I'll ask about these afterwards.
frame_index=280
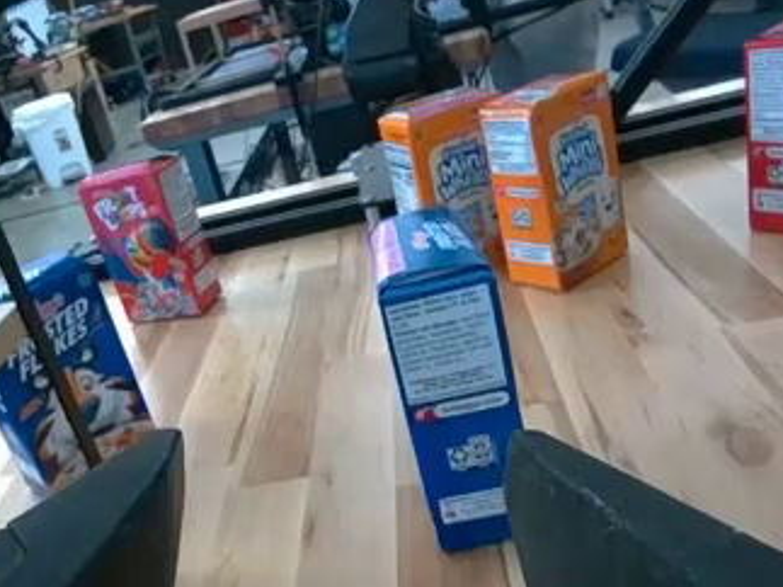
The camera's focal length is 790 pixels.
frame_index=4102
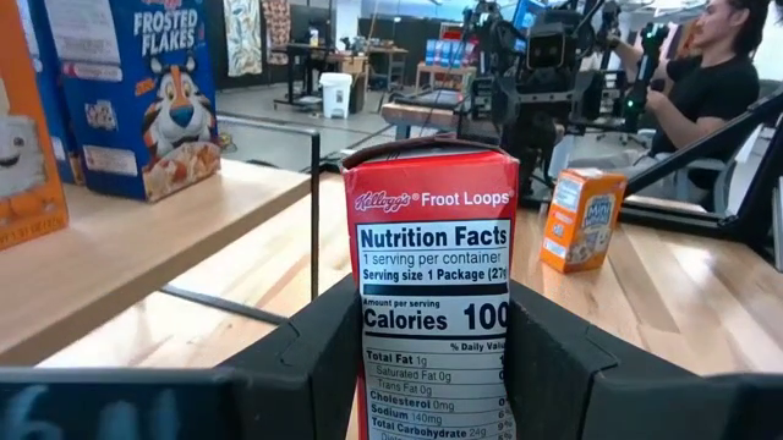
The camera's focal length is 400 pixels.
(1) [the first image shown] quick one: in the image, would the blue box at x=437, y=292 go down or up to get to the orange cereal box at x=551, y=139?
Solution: Up.
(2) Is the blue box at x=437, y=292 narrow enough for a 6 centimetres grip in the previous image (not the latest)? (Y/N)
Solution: Y.
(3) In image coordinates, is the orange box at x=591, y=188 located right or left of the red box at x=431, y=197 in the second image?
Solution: Right.
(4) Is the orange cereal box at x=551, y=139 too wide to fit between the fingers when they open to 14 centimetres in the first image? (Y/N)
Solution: N.
